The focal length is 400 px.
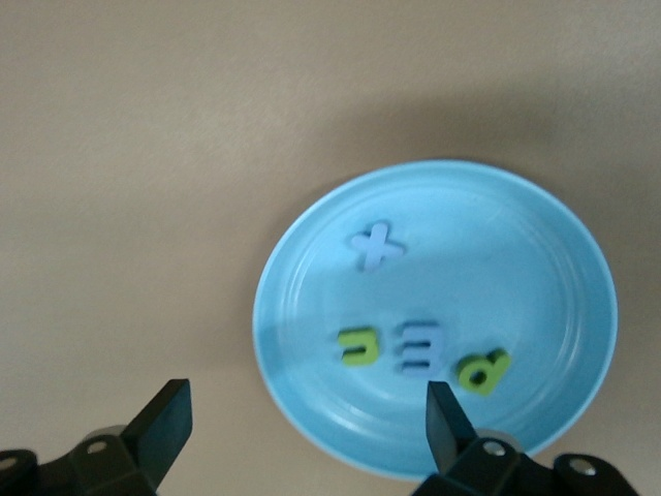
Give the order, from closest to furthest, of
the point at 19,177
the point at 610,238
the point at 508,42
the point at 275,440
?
the point at 508,42
the point at 610,238
the point at 19,177
the point at 275,440

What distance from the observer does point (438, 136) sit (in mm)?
219

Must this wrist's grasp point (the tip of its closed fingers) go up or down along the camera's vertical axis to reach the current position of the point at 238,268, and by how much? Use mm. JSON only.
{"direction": "up", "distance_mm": 52}

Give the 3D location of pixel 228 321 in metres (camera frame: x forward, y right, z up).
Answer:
(0.266, -0.070, -0.046)

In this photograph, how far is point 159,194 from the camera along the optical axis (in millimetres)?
244

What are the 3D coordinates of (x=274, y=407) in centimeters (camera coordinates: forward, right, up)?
(28.3, -4.2, -11.0)

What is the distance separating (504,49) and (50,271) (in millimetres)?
309

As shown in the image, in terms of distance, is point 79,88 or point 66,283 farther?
point 66,283

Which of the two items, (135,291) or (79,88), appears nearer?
(79,88)

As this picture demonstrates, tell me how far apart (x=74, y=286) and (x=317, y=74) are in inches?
8.35

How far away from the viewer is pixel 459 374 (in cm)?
24.8

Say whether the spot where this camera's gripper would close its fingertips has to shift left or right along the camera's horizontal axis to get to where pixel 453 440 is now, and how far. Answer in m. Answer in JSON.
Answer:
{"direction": "right", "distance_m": 0.045}

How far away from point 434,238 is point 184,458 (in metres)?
0.251

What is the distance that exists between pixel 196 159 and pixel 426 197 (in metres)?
0.135

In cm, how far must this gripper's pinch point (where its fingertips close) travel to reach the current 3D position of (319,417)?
10.8

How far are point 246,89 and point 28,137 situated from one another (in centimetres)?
14.0

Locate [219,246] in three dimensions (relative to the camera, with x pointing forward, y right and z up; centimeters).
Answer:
(25.1, -7.2, 0.4)

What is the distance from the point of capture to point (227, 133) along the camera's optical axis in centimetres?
23.0

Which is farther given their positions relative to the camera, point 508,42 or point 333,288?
point 333,288

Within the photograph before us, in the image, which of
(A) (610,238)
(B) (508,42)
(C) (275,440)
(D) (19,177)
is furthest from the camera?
(C) (275,440)

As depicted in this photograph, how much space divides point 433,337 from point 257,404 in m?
0.134

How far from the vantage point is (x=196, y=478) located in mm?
311

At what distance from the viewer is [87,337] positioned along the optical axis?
0.281 m

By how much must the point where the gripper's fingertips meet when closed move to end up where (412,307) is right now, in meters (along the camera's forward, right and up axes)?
(0.082, 0.059, 0.029)

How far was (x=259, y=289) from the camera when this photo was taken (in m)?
0.226

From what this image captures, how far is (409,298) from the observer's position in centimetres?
24.4

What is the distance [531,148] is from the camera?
0.216m
